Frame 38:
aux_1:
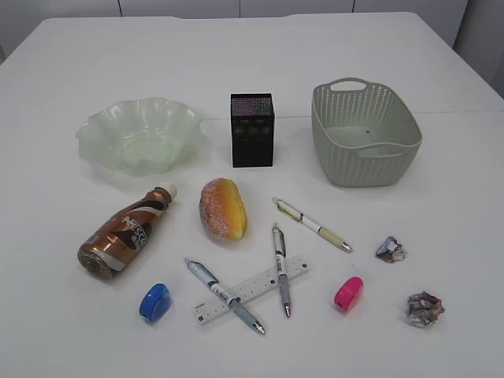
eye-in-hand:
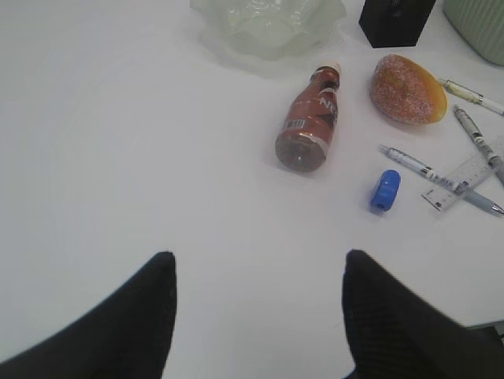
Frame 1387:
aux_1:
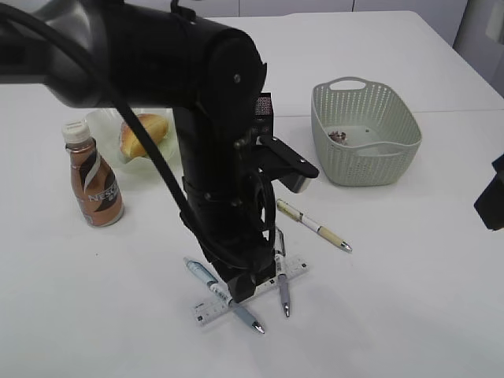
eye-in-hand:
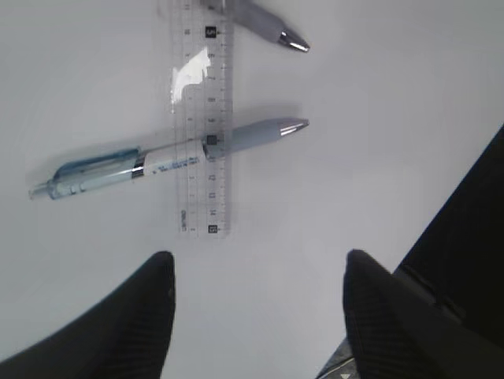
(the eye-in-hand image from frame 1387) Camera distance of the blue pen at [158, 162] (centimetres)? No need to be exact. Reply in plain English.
Looks like 20 centimeters.

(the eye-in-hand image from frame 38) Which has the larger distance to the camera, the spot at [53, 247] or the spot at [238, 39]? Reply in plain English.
Probably the spot at [238, 39].

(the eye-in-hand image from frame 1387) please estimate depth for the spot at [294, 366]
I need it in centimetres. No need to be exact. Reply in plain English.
That's 26 centimeters.

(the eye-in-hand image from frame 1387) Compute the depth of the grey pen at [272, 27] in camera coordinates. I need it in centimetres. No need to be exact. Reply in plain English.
Roughly 18 centimeters.

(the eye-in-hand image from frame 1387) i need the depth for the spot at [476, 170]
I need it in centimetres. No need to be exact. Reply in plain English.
I'd estimate 22 centimeters.

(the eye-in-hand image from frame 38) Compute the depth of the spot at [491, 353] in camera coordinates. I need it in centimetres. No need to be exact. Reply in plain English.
7 centimeters.

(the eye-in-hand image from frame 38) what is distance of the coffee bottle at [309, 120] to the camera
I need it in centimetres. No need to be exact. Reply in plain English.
Maybe 41 centimeters.

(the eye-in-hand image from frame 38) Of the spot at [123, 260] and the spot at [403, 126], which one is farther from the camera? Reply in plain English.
the spot at [403, 126]

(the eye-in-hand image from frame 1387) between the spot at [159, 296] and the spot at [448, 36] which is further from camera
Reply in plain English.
That's the spot at [448, 36].

